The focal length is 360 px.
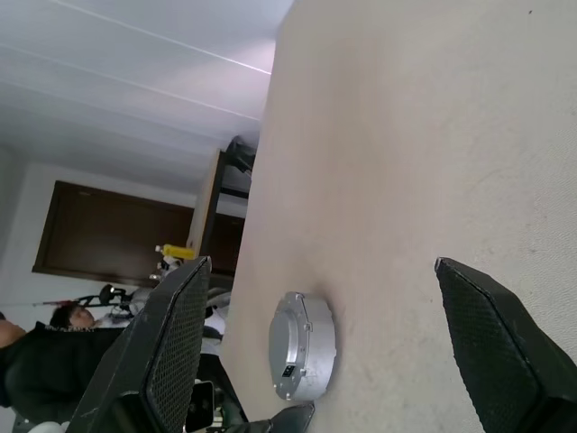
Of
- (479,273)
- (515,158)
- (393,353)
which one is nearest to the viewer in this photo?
(479,273)

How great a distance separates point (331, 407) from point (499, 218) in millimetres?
202

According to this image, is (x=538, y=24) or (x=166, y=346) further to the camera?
(x=538, y=24)

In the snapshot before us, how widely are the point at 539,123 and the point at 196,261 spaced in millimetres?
170

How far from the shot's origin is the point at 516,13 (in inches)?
7.69

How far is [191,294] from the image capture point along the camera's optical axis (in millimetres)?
87

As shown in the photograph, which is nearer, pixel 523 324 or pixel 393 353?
pixel 523 324

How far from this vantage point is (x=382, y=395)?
0.763ft

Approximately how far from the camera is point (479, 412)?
7.8cm

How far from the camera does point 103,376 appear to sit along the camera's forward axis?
0.063m

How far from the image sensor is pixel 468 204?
0.199m

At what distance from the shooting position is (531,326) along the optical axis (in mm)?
72

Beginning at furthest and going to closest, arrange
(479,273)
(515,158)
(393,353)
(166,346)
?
(393,353) → (515,158) → (479,273) → (166,346)

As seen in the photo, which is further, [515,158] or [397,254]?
[397,254]

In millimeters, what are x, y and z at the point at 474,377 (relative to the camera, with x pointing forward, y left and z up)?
(82, -43, -38)

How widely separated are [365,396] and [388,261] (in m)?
0.096

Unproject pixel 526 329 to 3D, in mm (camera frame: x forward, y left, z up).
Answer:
(72, -49, -24)

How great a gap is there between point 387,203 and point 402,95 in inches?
3.58

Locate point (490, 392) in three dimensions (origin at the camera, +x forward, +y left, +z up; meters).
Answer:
(0.076, -0.044, -0.039)

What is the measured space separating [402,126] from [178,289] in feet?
0.800

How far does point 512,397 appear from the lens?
6.9 centimetres

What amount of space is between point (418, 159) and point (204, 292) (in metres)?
0.200

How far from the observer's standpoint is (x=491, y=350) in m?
0.077
